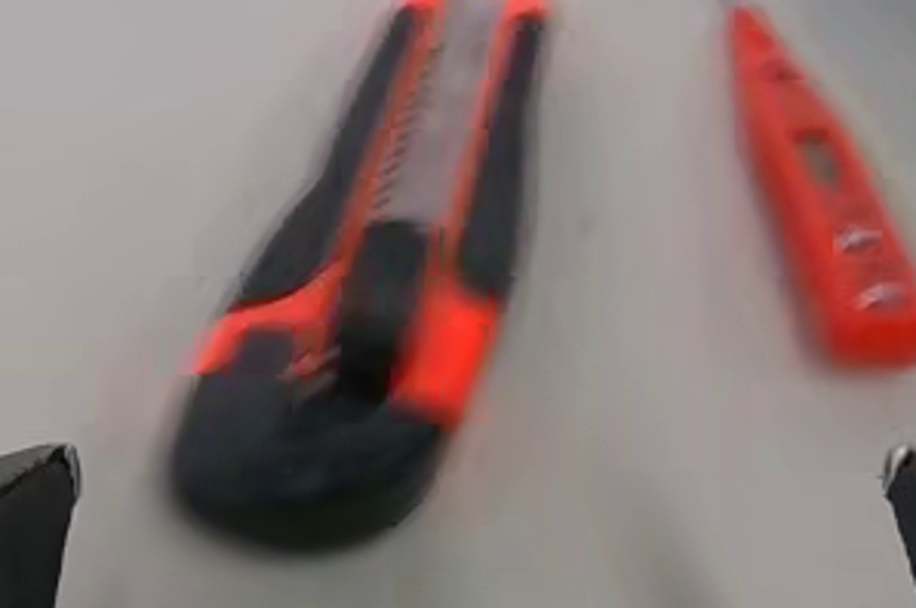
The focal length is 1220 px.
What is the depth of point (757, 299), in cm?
19.2
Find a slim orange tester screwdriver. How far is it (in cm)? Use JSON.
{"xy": [865, 299], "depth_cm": 17.8}
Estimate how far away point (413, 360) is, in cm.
15.8
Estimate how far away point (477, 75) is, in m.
0.200
